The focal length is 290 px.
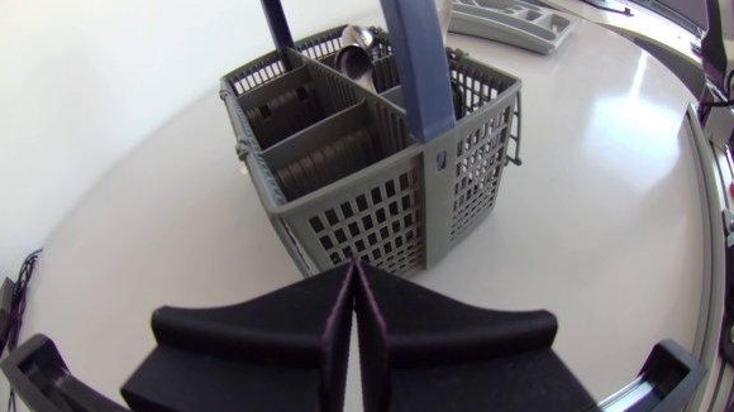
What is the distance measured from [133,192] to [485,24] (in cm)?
70.5

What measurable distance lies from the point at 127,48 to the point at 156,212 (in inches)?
15.68

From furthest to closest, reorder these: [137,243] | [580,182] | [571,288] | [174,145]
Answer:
[174,145]
[137,243]
[580,182]
[571,288]

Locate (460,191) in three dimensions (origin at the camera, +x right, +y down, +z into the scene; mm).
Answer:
(56, -8, 167)

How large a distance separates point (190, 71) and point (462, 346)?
699mm

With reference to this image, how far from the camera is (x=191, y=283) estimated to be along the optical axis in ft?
0.753

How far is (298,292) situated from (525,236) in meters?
0.196

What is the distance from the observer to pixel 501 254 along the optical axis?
0.653ft

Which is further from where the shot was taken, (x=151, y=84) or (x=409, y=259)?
(x=151, y=84)

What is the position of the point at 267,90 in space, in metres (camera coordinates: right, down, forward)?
(-0.091, -0.106, 0.237)

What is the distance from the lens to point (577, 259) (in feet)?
0.588

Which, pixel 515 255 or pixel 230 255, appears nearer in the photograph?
pixel 515 255

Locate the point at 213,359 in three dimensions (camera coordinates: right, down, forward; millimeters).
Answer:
(-25, 26, 38)

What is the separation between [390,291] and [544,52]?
0.544 meters

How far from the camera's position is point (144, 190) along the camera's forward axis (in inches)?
13.94

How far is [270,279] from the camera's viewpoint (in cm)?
22.1

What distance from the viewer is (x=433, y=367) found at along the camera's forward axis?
40 millimetres

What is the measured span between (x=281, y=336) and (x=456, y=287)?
175 millimetres

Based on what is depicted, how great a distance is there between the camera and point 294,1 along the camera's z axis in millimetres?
594

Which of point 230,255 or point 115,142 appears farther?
point 115,142

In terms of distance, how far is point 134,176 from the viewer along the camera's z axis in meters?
0.393

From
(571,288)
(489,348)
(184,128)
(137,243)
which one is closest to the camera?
(489,348)

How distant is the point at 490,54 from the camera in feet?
1.378
